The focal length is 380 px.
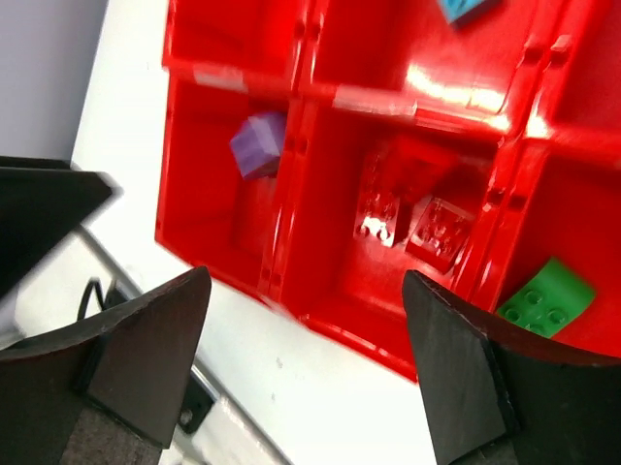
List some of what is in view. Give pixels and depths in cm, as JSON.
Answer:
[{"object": "green brick", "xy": [545, 299], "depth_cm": 22.3}]

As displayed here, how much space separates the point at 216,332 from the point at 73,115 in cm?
36.2

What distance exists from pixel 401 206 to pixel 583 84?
0.128 meters

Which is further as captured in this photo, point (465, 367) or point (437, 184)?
point (437, 184)

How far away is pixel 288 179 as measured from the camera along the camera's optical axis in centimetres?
23.3

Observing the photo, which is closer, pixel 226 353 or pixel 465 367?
pixel 465 367

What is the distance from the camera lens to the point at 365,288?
11.98 inches

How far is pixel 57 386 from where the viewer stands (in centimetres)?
6.7

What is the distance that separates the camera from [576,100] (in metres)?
0.215

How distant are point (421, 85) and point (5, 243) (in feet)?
0.792

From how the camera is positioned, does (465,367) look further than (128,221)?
No

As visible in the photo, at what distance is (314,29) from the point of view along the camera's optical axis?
0.668 feet

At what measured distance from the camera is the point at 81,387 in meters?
0.073

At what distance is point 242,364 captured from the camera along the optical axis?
1.292 feet

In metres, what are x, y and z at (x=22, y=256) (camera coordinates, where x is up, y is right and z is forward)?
(-0.010, -0.116, 0.148)

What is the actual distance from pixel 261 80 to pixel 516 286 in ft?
0.663

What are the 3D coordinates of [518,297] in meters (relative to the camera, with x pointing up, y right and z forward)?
(-0.041, 0.123, 0.231)

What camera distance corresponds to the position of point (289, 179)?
232 millimetres
